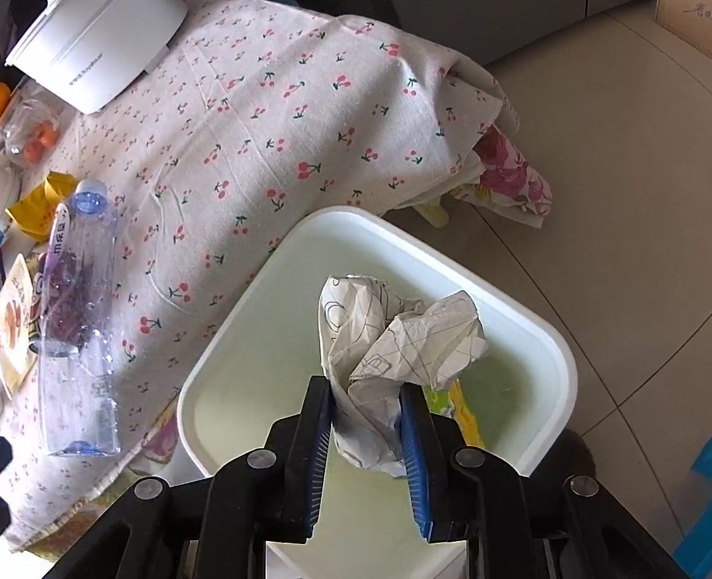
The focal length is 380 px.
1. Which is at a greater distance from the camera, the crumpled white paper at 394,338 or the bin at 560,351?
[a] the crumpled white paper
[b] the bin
[b]
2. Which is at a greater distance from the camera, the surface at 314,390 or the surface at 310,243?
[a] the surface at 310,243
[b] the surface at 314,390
[a]
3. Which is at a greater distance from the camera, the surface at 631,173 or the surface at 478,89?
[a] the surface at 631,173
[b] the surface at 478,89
[a]
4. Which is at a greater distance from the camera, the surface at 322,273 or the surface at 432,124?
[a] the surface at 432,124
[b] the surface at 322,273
[b]
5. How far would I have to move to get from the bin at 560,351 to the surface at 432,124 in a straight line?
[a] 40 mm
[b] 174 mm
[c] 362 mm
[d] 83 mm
[b]
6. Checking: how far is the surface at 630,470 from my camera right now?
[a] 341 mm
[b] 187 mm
[a]
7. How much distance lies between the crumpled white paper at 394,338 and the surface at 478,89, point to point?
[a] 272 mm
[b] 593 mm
[a]
